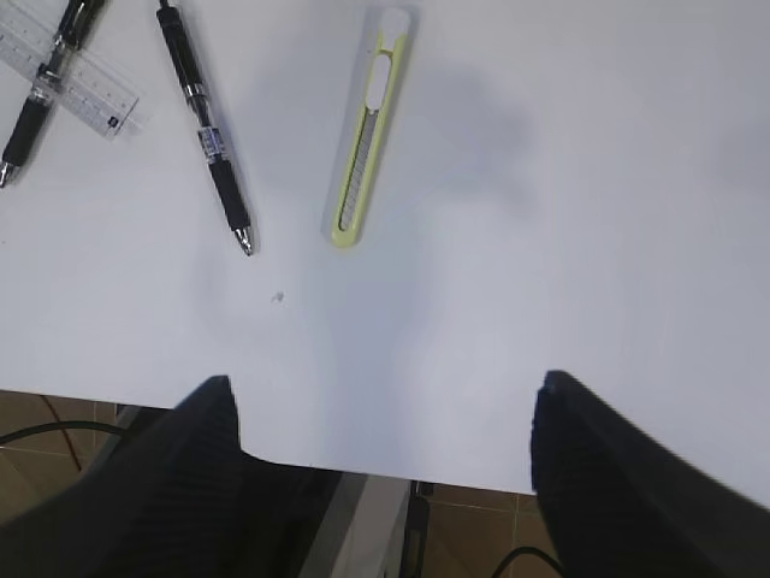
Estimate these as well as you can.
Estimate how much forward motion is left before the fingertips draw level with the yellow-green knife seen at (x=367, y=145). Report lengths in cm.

About 21.4 centimetres along the axis.

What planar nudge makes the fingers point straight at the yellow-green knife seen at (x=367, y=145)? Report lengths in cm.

0.4 centimetres left and 0.2 centimetres up in the gripper frame.

